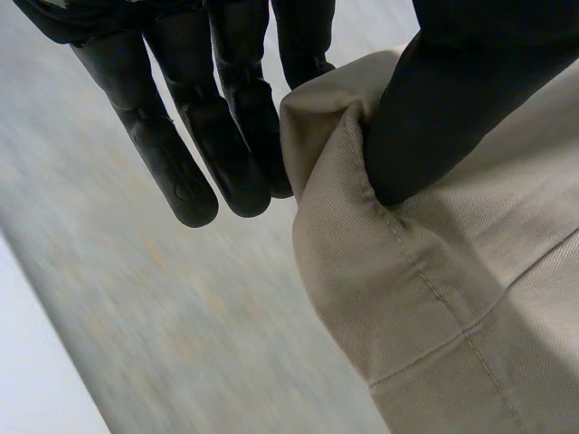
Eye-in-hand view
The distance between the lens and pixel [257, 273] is 68.9 cm.
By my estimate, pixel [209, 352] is 65.7 cm from the camera.
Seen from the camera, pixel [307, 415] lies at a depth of 63.8 cm.
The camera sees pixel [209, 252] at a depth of 69.7 cm.
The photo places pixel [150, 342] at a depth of 66.0 cm.
